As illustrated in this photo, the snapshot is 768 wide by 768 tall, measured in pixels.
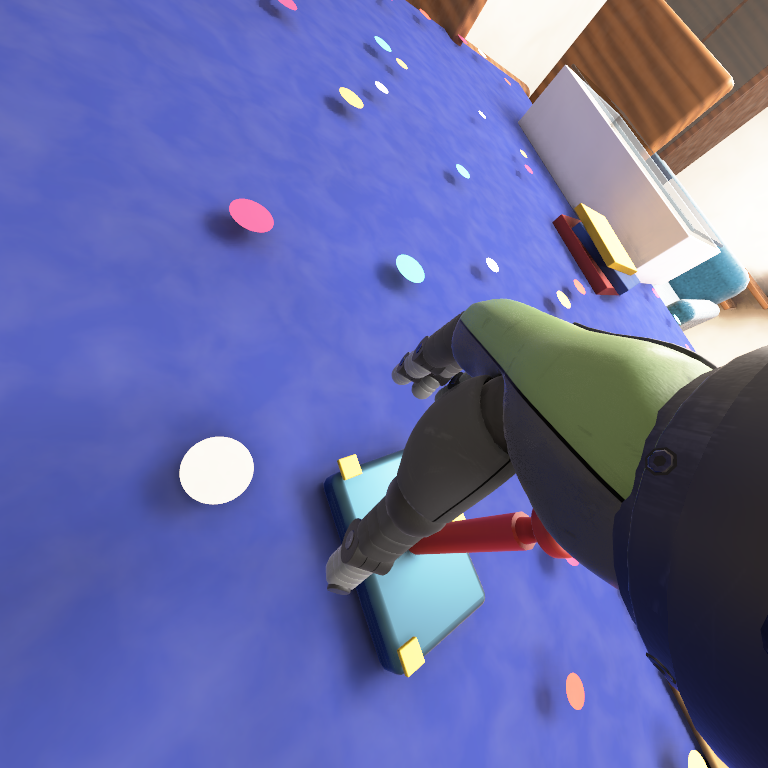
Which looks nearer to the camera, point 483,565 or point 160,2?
point 483,565

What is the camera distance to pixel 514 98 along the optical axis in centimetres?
122.0

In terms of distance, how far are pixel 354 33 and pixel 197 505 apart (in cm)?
93.1

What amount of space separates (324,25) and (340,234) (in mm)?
543

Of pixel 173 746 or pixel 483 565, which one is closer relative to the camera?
pixel 173 746

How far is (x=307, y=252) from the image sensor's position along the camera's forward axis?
0.370m

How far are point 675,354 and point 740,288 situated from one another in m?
3.222

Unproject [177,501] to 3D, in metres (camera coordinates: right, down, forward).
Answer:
(-0.134, 0.076, 0.218)

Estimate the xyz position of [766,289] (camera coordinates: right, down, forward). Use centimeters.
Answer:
(354.2, -87.5, 312.5)

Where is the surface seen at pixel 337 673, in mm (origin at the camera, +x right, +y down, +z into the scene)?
(-31, 193, 225)

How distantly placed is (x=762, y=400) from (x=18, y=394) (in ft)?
1.001

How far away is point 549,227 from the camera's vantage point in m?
0.830

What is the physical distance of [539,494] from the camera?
0.069 m

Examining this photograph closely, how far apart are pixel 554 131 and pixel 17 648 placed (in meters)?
1.408

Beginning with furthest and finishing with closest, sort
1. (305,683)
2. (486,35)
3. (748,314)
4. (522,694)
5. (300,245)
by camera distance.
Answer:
1. (748,314)
2. (486,35)
3. (300,245)
4. (522,694)
5. (305,683)

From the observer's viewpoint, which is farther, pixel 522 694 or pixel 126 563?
pixel 522 694

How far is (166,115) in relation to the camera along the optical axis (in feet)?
1.134

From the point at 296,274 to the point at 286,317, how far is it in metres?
0.057

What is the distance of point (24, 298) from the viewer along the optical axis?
0.723 ft

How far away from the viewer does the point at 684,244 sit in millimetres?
860

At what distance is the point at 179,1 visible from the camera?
1.426ft

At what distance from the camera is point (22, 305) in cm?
21.8

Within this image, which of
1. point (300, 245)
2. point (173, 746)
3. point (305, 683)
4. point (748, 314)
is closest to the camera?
point (173, 746)
